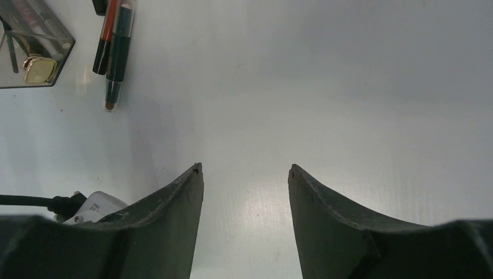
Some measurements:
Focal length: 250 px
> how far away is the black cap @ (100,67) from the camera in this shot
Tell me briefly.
It's 27.4 cm away.
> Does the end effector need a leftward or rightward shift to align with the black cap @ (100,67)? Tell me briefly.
From what I can see, left.
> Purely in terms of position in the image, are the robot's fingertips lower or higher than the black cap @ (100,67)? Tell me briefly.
The robot's fingertips are lower in the image.
